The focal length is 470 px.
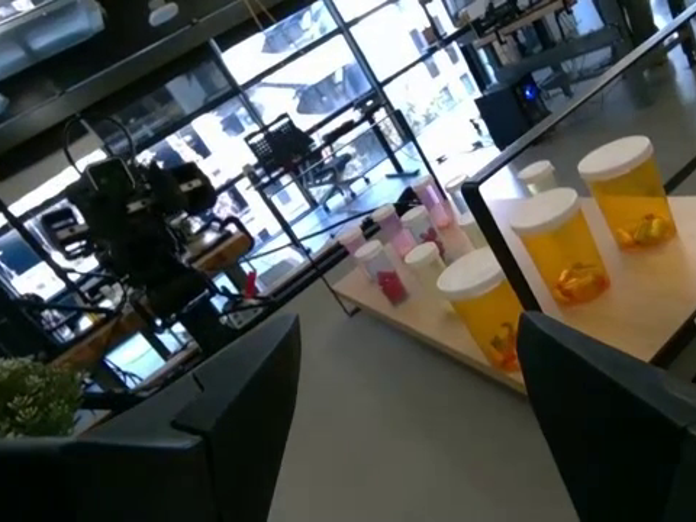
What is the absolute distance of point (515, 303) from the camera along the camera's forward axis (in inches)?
10.17

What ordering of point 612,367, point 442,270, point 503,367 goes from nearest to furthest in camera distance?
point 612,367 → point 503,367 → point 442,270

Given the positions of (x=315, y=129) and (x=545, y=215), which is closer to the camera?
(x=545, y=215)

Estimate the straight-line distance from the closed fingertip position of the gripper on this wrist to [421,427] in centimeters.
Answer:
18.1

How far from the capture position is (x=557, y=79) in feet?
10.188

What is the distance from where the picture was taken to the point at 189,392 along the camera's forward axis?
7.2 cm

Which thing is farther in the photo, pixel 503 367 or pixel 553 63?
pixel 553 63

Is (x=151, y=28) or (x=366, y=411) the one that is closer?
(x=366, y=411)

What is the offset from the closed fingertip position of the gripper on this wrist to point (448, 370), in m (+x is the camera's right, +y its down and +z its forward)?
(0.047, 0.050, 0.185)

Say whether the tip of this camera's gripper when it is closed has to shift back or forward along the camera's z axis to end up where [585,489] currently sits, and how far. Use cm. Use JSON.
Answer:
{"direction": "back", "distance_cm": 3.0}

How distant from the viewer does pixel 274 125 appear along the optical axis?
3.458 meters

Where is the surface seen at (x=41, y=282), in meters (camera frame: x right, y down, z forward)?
(-2.006, 0.138, 3.193)

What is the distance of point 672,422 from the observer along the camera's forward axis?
0.058m

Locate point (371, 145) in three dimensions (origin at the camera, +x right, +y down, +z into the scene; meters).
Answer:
(0.183, -0.862, 3.529)

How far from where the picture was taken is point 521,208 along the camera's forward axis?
1.007 feet

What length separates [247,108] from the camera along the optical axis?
3501 mm

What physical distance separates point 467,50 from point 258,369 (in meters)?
3.876

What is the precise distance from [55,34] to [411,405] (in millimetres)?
3956

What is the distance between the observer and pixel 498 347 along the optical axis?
0.266 meters

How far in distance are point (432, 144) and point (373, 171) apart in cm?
48.9

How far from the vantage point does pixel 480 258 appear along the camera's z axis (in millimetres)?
289

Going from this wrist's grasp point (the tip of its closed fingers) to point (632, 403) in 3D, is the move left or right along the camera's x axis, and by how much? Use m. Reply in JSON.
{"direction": "right", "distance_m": 0.024}

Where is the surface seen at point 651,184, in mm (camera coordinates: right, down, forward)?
(189, -47, 281)

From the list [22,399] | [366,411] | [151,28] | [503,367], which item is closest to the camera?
[503,367]

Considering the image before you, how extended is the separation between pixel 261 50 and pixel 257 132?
612 mm

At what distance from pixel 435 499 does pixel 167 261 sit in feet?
1.723

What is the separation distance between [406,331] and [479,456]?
0.122 metres
